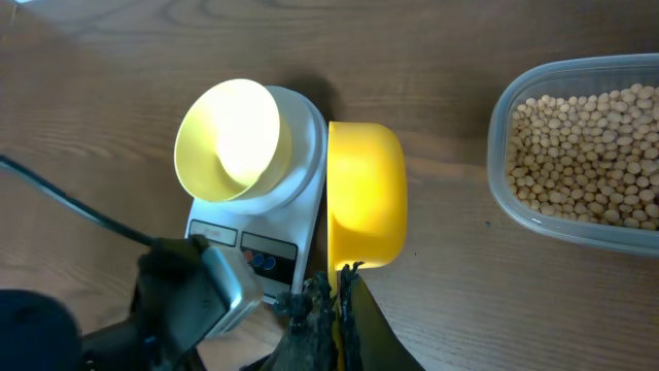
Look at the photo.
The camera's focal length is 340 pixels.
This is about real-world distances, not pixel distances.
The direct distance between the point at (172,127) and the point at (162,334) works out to 32.5 centimeters.
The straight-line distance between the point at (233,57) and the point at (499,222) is 37.9 centimeters.
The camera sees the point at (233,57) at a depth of 44.9 centimeters.
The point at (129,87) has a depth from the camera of 52.5 centimeters.
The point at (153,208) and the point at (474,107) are 39.7 centimeters apart.
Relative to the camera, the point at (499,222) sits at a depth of 27.7 centimeters.
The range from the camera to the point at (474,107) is 30.8 centimeters.
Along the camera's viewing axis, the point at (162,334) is 20.9 centimeters out.
